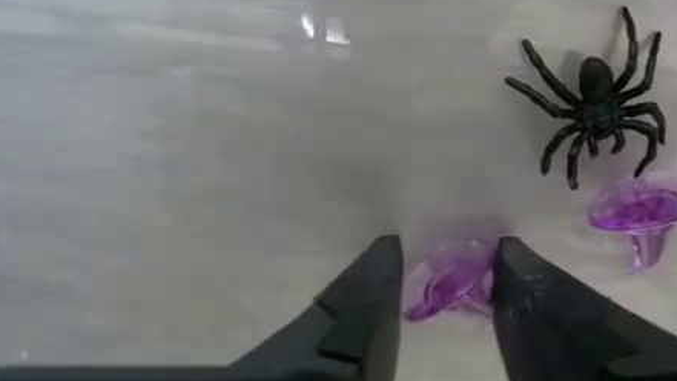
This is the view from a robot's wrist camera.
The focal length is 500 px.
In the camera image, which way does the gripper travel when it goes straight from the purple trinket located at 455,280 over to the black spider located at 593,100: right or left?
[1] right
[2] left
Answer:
[1] right
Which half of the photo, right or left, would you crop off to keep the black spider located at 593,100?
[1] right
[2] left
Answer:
[2] left
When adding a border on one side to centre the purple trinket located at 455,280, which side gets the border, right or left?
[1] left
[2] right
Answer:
[2] right
